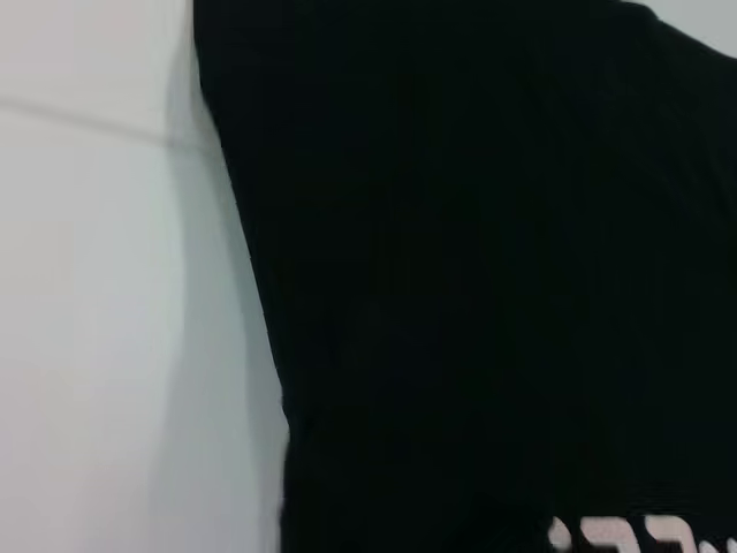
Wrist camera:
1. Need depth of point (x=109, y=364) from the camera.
26.6 cm
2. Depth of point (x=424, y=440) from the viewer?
30.4 cm
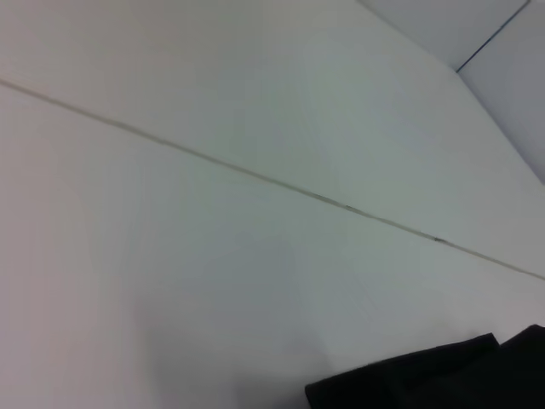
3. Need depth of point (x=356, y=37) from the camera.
73.0 cm
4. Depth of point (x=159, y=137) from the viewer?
29.7 cm
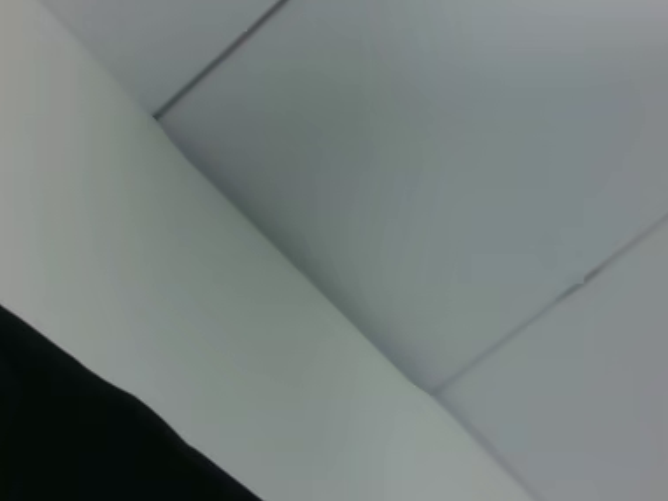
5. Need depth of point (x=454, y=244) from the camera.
96.4 cm
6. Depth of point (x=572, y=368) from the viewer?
102.4 cm
